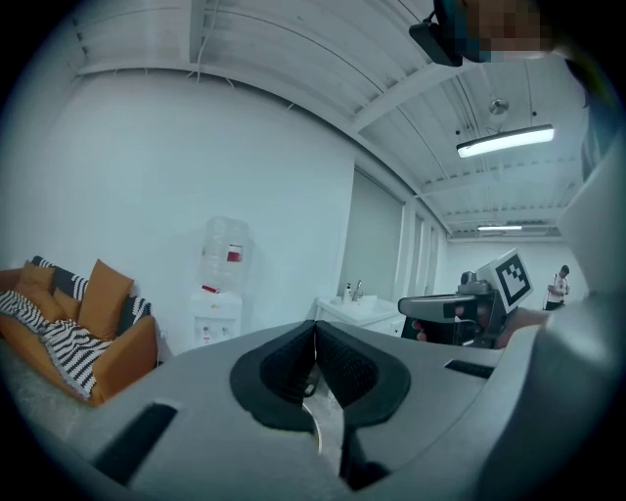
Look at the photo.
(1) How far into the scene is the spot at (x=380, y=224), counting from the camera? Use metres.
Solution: ~2.205 m
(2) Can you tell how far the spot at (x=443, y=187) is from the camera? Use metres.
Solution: ~2.026 m
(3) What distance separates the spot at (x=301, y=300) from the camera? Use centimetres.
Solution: ~134.1 cm
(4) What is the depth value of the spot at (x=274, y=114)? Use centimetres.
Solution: ~117.5 cm
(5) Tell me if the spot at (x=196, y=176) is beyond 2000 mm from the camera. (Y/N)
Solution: N
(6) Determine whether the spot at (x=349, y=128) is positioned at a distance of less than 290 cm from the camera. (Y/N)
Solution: Y
